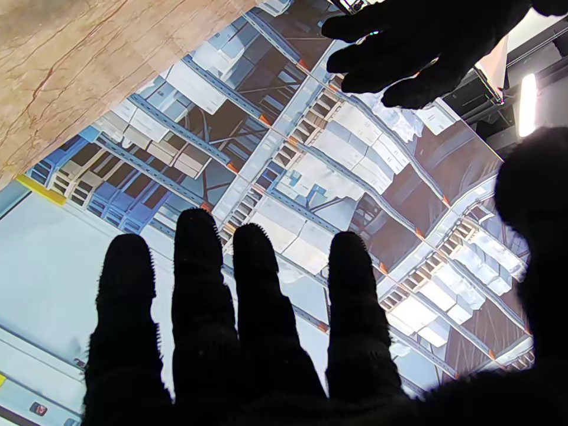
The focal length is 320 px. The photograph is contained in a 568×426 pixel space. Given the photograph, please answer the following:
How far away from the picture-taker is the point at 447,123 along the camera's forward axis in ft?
3.349

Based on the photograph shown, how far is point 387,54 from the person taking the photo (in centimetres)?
23.9

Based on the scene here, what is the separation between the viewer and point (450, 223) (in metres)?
0.847

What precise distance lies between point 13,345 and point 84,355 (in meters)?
0.078

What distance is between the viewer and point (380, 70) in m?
0.233

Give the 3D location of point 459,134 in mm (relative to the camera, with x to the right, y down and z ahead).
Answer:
(552, -247, 1034)

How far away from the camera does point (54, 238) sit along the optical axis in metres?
0.428

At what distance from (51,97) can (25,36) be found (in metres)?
0.106

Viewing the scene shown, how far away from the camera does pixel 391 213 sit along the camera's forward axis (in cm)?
74.3

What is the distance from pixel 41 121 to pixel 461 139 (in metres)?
1.079

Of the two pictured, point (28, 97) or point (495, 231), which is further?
point (495, 231)

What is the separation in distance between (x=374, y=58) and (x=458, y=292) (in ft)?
2.253

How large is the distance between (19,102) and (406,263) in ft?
2.293

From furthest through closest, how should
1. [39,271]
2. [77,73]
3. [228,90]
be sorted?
[228,90] > [39,271] > [77,73]

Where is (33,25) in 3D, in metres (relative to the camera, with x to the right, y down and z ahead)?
(-0.209, -0.156, 0.258)

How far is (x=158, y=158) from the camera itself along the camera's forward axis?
1.759 ft

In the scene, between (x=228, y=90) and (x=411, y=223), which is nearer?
(x=228, y=90)

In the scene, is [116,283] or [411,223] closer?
[116,283]

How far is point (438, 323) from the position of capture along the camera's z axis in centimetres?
68.9

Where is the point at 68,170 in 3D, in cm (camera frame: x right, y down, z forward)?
(-32.0, -6.4, 46.6)

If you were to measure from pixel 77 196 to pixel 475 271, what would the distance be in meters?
0.877

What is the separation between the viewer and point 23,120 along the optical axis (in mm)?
342

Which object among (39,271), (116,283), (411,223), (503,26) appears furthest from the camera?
(411,223)
